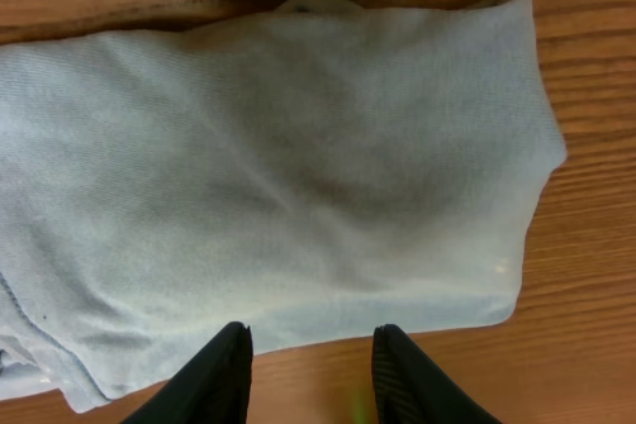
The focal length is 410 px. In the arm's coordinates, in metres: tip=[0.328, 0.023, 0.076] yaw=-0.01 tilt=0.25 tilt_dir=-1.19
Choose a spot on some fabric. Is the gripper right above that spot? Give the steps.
Fabric: at (270, 170)
Going straight down, the gripper lands at: (292, 171)
Gap right in the image ≈ -0.008 m
Gap up in the image ≈ 0.001 m
Image right, in the arm's axes = (cos(yaw), sin(yaw)) = (cos(-0.01), sin(-0.01)) = (1.000, -0.010)
Image up, in the arm's axes = (-sin(yaw), cos(yaw)) = (0.010, 1.000)
Move = gap right × image right + gap up × image up = -0.008 × (1.000, -0.010) + 0.001 × (0.010, 1.000) = (-0.008, 0.001) m
Goal = tip + move = (0.328, 0.023) + (-0.008, 0.001) = (0.320, 0.024) m
Length of the move = √((-0.008)² + 0.001²) = 0.008 m
Lined up (within 0.02 m)? 0.008 < 0.02, so yes
